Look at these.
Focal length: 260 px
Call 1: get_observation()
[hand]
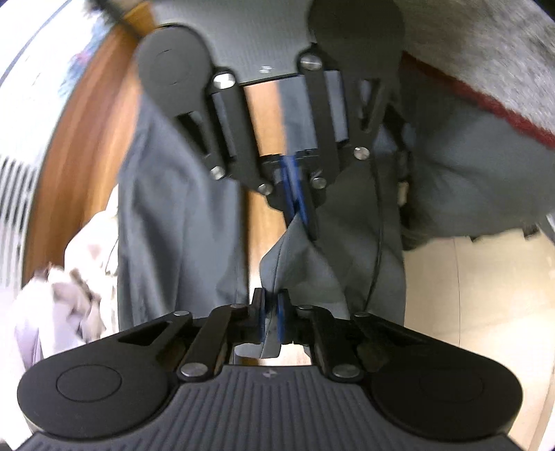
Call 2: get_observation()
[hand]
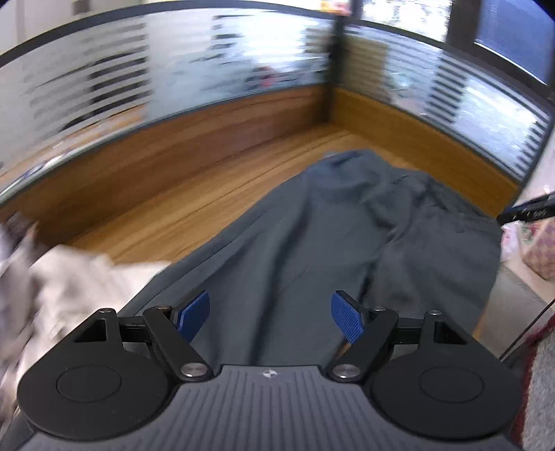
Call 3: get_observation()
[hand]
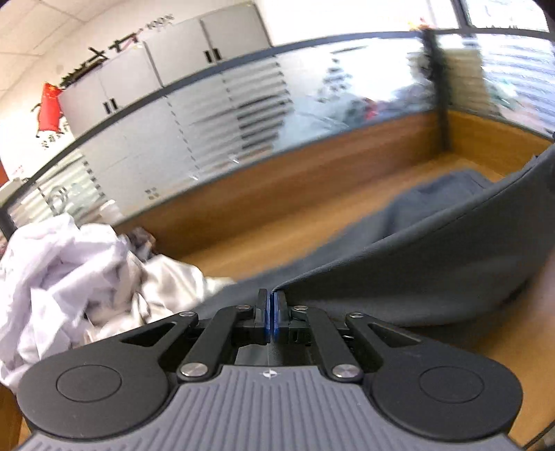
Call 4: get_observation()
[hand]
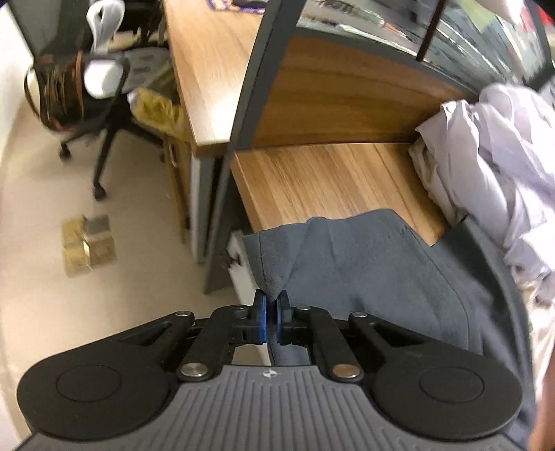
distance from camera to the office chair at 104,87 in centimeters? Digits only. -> 58.1
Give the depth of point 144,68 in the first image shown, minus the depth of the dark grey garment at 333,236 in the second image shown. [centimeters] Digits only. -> -30.1
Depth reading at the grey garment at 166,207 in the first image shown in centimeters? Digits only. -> 35.5
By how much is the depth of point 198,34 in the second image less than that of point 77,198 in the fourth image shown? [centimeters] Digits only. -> 50.6
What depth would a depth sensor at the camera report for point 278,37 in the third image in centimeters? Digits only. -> 162.9
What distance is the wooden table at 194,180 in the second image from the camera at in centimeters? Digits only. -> 51.0
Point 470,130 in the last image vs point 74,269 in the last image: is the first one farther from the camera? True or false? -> False.
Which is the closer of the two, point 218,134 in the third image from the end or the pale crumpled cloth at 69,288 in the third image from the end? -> pale crumpled cloth at 69,288 in the third image from the end
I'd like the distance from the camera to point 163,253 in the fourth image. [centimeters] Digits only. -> 89.4
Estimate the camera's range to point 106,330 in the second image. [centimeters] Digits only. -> 6.8
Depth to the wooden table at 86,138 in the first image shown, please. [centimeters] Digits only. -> 50.1
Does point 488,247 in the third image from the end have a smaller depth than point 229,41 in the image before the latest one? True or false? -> True.
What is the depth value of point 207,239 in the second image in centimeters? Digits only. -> 39.9
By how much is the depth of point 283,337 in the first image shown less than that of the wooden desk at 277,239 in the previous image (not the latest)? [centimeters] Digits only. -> 41.4
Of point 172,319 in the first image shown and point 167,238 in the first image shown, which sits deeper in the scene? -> point 167,238 in the first image shown
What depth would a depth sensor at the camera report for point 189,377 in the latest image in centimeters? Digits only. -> 5.6
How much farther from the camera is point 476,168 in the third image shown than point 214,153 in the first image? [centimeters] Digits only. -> 36.9
